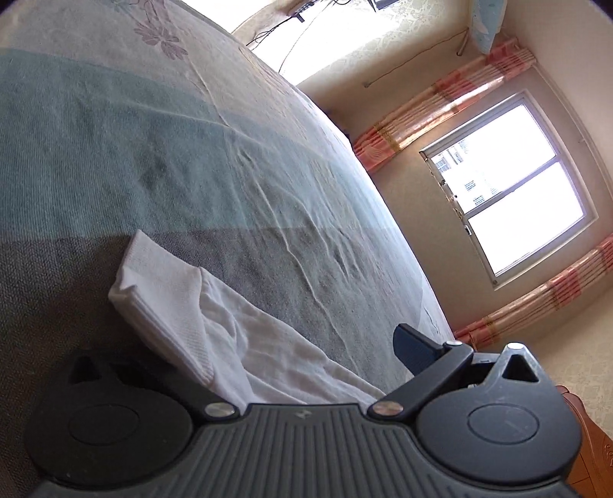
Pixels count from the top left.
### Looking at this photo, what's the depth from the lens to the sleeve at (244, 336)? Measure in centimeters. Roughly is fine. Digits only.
16

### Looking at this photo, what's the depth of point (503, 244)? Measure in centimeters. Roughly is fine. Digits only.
215

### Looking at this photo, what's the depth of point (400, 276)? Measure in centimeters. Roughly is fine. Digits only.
66

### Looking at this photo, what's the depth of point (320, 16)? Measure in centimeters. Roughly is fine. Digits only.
118

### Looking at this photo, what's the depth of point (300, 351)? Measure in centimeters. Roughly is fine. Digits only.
19

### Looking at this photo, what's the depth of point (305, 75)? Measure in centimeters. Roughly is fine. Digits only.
169

